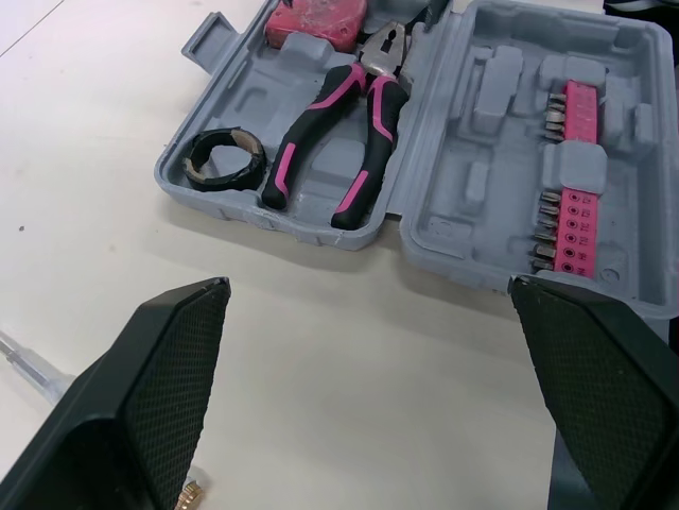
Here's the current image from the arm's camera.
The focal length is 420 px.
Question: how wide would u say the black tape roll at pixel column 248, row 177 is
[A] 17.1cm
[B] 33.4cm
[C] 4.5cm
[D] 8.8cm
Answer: [C]

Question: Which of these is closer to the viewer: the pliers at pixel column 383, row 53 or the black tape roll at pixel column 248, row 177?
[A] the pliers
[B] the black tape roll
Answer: [B]

